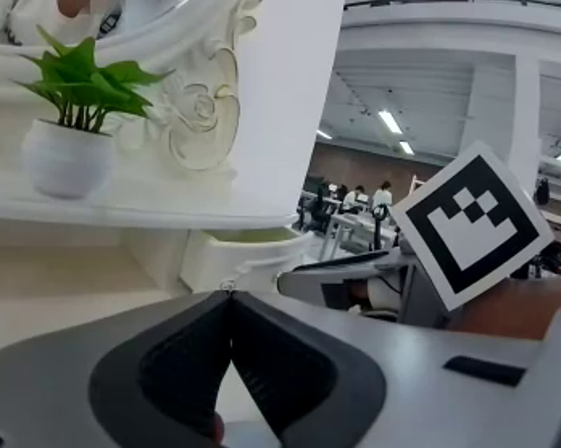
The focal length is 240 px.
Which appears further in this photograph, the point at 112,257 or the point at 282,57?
the point at 282,57

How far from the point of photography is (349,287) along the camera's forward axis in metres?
0.176

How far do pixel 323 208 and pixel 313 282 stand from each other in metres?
5.171

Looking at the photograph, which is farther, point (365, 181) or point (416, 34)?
point (365, 181)

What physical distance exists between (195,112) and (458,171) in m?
0.269

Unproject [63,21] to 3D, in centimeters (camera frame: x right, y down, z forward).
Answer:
(-20.0, -18.3, 11.9)

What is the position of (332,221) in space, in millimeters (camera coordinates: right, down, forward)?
(729, -24, 3445)

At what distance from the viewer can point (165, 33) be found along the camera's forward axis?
18.8 centimetres

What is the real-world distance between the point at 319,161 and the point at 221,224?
5661 mm

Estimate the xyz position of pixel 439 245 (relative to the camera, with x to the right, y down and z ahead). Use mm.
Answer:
(84, 14, 124)

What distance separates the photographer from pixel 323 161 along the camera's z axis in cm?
559.1

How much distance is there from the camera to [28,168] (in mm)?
96

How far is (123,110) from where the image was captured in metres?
0.119

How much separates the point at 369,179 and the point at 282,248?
5.583 m

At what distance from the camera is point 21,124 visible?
5.07 inches

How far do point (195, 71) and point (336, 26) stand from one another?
1.768 ft

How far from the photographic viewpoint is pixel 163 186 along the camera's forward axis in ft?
0.814

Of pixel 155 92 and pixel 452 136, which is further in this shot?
pixel 452 136

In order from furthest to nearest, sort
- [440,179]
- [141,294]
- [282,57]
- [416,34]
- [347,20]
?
[347,20] → [416,34] → [282,57] → [141,294] → [440,179]

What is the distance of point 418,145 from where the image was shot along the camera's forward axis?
484.0 cm

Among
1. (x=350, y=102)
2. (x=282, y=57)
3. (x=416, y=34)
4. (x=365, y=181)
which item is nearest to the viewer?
(x=282, y=57)

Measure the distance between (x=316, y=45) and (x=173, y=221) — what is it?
555mm

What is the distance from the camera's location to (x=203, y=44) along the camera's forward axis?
0.776 ft
